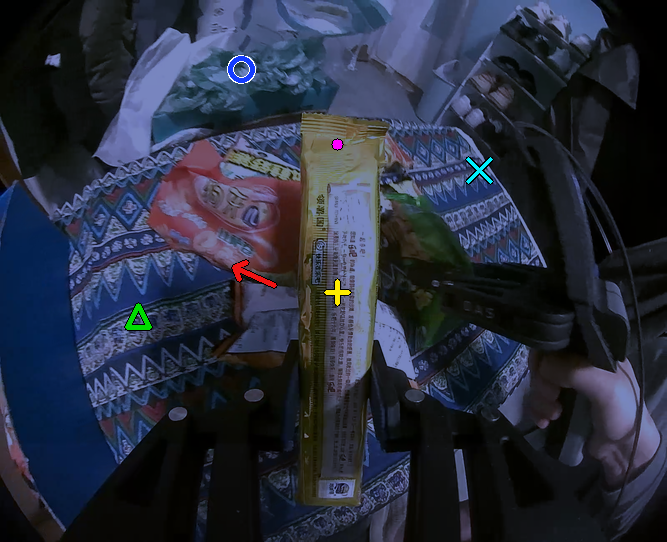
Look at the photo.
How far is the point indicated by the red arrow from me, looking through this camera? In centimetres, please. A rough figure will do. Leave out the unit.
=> 20
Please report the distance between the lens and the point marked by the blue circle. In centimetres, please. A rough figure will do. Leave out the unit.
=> 27
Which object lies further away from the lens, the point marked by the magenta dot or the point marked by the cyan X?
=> point marked by the cyan X
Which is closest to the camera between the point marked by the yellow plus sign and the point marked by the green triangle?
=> point marked by the yellow plus sign
